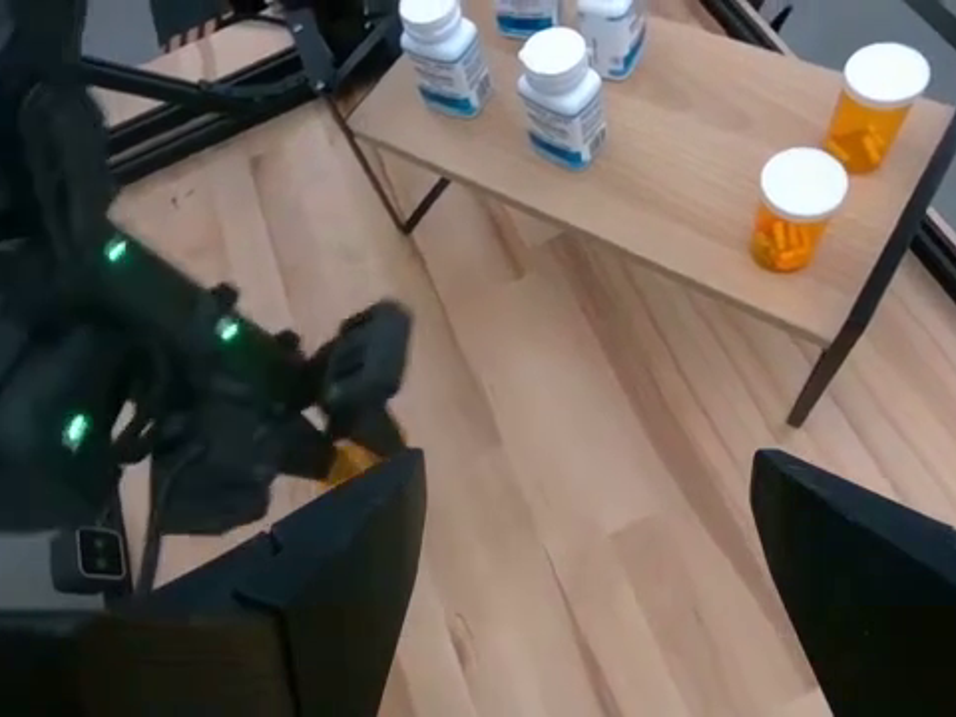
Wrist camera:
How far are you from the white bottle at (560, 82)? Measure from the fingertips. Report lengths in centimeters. Roughly 34 centimeters.
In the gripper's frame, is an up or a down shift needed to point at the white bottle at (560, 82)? For pointing at the white bottle at (560, 82), the required vertical shift in the end effector's frame is up.
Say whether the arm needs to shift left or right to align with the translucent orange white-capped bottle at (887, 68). That's right.
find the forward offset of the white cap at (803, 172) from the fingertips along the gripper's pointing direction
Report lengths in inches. Roughly 10 inches.
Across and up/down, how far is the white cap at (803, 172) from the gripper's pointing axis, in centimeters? To line the gripper up with the white cap at (803, 172) in its own frame, it should move 13 centimeters to the right and 3 centimeters up.
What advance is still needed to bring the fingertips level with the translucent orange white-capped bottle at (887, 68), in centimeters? Estimated 30 centimeters.
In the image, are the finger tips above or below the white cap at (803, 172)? The finger tips appear below the white cap at (803, 172) in the image.
